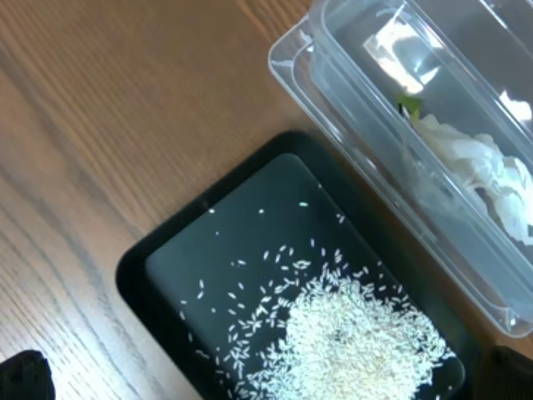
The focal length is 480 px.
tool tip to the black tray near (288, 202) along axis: 290 millimetres
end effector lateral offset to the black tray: 23 millimetres right
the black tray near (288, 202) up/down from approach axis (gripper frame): 102 millimetres down
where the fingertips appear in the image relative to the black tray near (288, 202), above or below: below
